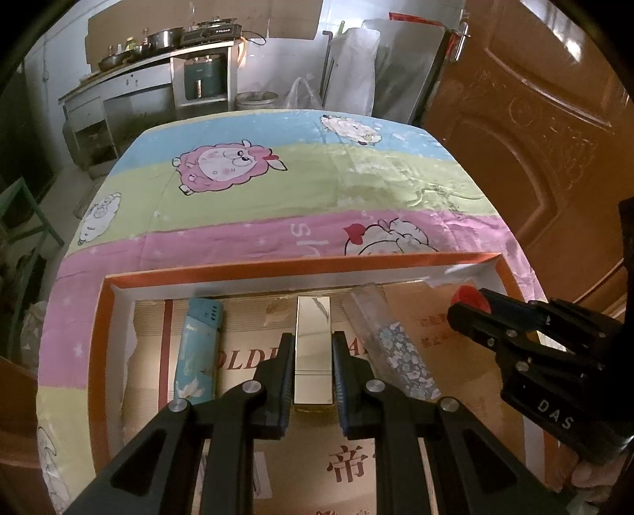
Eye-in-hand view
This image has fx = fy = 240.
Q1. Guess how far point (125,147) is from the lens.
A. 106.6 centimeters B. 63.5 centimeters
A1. A

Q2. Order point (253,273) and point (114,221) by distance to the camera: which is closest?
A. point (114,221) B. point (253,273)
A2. B

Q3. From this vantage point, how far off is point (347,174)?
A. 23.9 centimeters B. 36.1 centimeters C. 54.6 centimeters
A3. A

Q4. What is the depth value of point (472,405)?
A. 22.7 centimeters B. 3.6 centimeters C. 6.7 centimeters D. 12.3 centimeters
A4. D

